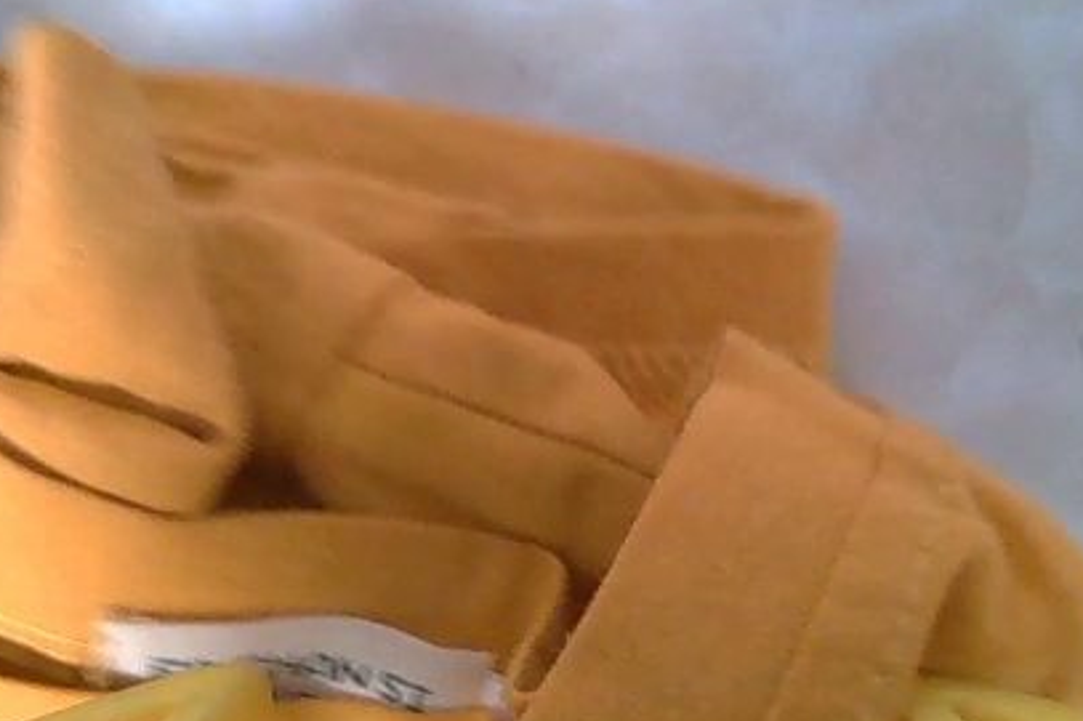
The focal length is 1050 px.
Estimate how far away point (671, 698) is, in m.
0.079
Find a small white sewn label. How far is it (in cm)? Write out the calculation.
Location: (307, 661)
Edges: (101, 635), (501, 675)
Apparent size = √((501 − 101)² + (675 − 635)²) = 402 px
True size ≈ 3.9 cm
Distance = focal length × true size ÷ apparent size = 1050 × 3.9 ÷ 402 = 10.2 cm
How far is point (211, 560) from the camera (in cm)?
9.8
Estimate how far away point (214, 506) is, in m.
0.100
